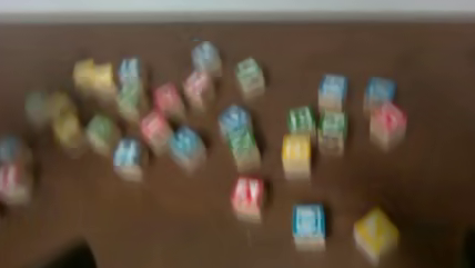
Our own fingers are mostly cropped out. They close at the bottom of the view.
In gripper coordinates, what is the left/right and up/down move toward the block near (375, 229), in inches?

right 3.9in; down 5.9in

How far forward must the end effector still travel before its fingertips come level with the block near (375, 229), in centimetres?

19.8cm

